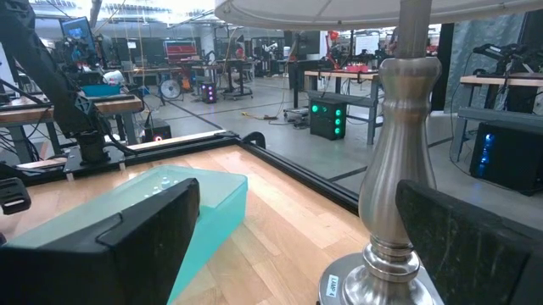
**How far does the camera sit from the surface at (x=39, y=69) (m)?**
~0.502 m

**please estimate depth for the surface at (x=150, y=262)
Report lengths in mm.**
~74 mm

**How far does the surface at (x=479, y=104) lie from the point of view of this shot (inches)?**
~116.5 in

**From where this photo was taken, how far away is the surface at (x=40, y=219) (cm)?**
~46.9 cm

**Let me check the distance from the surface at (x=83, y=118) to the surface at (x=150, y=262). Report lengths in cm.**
~65.4 cm

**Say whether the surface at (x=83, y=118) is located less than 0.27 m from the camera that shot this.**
no

